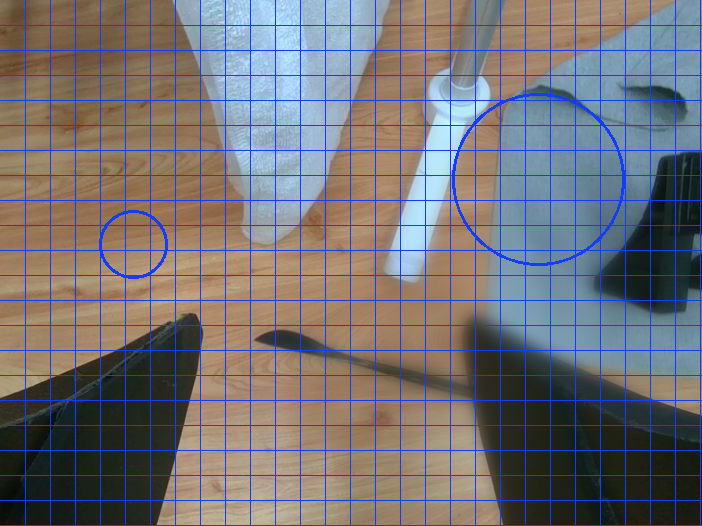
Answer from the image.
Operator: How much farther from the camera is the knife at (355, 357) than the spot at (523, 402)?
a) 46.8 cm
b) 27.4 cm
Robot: b
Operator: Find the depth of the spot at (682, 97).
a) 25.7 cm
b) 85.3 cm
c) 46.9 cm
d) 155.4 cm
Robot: c
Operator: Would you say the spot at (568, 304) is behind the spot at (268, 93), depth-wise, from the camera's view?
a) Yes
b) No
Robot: a
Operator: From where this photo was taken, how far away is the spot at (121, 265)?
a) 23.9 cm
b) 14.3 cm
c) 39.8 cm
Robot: c
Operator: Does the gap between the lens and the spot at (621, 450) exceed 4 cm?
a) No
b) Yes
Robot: b
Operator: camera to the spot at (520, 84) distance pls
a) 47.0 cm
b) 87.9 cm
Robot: a
